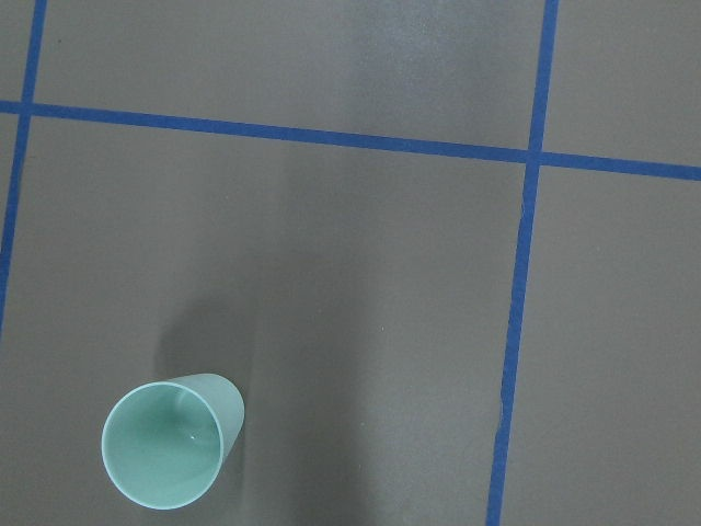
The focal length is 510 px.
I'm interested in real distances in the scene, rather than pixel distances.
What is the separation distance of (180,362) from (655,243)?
0.37 m

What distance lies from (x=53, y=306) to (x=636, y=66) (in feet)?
1.60

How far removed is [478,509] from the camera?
1.247 feet

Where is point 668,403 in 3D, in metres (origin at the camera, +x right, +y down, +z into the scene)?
(0.236, 0.106, 0.374)

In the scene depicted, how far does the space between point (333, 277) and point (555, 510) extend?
241mm

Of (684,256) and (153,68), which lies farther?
(153,68)

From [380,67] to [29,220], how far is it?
11.97 inches

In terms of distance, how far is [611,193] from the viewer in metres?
0.38

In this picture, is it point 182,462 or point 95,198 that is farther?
point 95,198

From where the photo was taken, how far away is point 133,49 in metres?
0.40

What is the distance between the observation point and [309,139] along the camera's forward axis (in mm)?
392

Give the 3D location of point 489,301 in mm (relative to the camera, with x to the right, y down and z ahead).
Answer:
(105, 31, 382)

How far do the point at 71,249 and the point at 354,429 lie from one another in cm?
26.4

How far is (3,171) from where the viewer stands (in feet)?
1.33

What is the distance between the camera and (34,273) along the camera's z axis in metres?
0.40

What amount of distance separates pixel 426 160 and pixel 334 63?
104mm

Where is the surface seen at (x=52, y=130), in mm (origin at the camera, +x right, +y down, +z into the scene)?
(-239, -104, 403)

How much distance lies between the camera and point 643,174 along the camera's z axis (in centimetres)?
37.7

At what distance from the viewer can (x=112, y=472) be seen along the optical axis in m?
0.31

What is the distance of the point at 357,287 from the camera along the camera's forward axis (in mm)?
388

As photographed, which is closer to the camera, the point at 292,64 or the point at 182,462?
the point at 182,462
